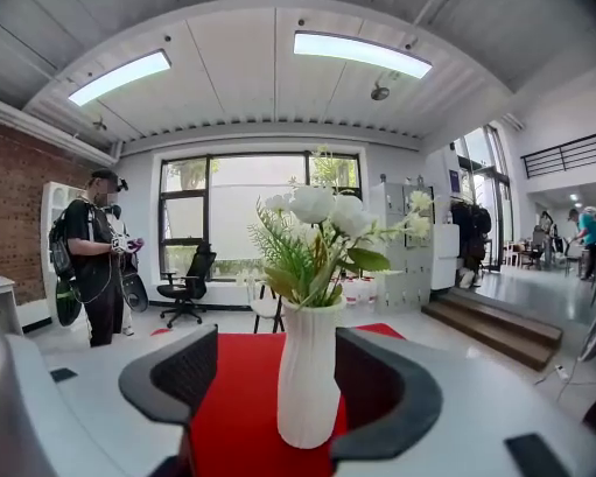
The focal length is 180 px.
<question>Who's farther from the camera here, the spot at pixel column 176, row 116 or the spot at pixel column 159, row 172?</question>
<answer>Depth comparison of the spot at pixel column 176, row 116 and the spot at pixel column 159, row 172: the farther is the spot at pixel column 159, row 172.</answer>
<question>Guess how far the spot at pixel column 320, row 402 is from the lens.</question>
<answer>The distance between the lens and the spot at pixel column 320, row 402 is 0.15 metres.</answer>
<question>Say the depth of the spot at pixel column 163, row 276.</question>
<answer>In camera coordinates, the spot at pixel column 163, row 276 has a depth of 2.59 metres.</answer>
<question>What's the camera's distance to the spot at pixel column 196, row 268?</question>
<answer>From the viewpoint of this photo, the spot at pixel column 196, row 268 is 2.38 metres away.</answer>
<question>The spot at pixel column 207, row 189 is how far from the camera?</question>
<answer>The image puts the spot at pixel column 207, row 189 at a depth of 2.71 metres.</answer>
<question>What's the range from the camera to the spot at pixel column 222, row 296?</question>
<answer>Measured from the camera, the spot at pixel column 222, row 296 is 2.49 metres away.</answer>
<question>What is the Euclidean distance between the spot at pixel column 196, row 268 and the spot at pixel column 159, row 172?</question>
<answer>distance from the spot at pixel column 196, row 268 to the spot at pixel column 159, row 172 is roughly 1.95 metres</answer>
